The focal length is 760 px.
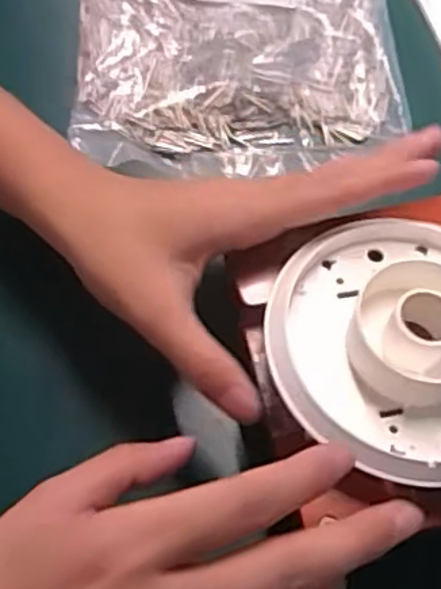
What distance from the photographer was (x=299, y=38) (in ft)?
1.616

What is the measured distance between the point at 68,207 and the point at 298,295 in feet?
0.373

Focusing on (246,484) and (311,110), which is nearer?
(246,484)

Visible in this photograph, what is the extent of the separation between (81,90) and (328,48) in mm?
158

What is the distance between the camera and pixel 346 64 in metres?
0.484

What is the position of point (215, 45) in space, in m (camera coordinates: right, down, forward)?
(-0.003, -0.158, 0.486)

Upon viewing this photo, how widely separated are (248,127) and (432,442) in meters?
0.236

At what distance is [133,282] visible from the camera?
332 millimetres

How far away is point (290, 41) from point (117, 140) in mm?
133

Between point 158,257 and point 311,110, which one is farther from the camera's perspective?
point 311,110

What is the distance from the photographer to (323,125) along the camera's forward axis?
46.8 centimetres

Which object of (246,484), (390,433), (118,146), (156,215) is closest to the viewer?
(246,484)

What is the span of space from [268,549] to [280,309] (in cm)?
11.4

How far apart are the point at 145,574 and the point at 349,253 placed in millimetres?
181

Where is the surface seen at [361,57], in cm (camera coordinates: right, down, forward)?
(8.9, -14.9, 48.6)

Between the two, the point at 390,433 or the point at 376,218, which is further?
the point at 376,218

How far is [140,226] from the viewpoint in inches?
13.37

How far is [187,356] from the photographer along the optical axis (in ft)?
1.049

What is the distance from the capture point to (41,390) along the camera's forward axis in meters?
0.387

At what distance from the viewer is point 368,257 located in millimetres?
353

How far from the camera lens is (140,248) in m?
0.336

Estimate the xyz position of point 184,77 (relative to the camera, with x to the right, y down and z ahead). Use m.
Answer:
(-0.022, -0.133, 0.471)

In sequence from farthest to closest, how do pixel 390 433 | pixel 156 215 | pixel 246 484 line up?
pixel 156 215, pixel 390 433, pixel 246 484
